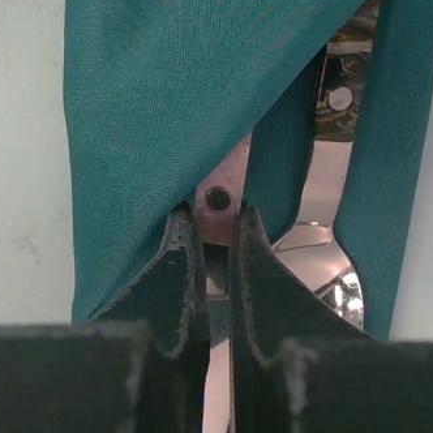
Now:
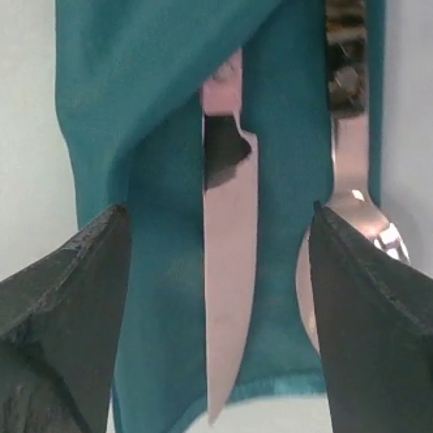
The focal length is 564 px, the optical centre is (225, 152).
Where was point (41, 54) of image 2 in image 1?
[31, 3]
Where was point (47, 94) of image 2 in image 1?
[36, 53]
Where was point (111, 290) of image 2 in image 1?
on the gripper
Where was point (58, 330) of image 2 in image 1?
on the gripper
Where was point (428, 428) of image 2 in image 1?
on the gripper
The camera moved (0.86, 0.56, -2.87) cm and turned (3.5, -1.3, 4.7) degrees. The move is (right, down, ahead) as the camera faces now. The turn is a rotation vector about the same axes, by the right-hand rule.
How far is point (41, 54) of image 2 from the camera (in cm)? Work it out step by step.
Same point in image 1: (31, 3)
Lens distortion: small
Without the rotation = (31, 3) rotated by (-3.5, 1.3, -4.7) degrees = (38, 56)
Disparity in x = 38 - 41 = -3 px, too small to triangulate
Depth by eye ≈ 17.5 cm
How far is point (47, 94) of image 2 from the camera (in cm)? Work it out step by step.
Same point in image 1: (36, 53)
Lens distortion: small
Without the rotation = (36, 53) rotated by (-3.5, 1.3, -4.7) degrees = (46, 104)
Disparity in y = 104 - 94 = 10 px
Pixels from centre = 104 - 152 = -48 px
Depth = (focal length × move down - pixels from centre × move ahead) / disparity = (564 × 0.56 - (-48) × (-2.87)) / 10 = (315.84 - 137.76) / 10 = 178.08 / 10 = 17.8 cm
